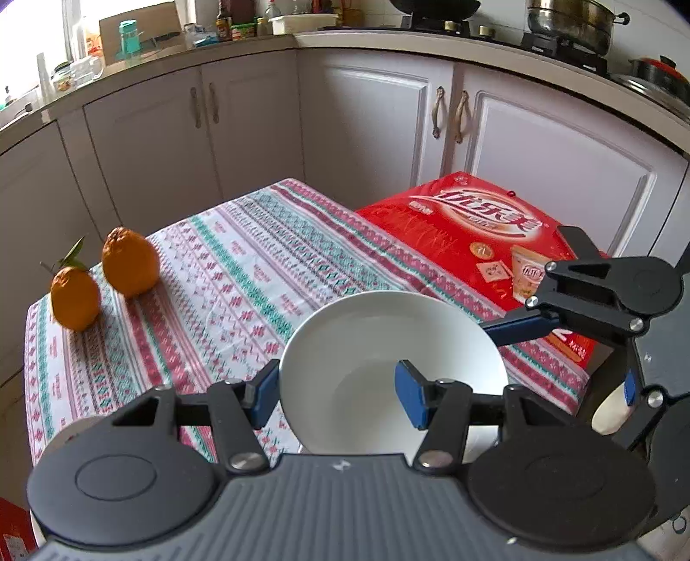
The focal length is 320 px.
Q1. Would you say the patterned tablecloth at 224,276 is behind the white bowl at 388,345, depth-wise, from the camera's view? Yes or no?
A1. Yes

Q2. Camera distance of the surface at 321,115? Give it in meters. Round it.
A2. Roughly 1.02 m.

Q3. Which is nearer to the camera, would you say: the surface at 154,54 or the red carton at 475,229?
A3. The red carton at 475,229 is in front.

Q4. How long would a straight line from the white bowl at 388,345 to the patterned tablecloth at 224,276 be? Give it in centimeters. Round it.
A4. approx 28 cm

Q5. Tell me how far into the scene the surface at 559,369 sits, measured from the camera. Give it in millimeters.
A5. Looks like 287 mm.

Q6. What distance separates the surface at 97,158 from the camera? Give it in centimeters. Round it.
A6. About 67 cm.

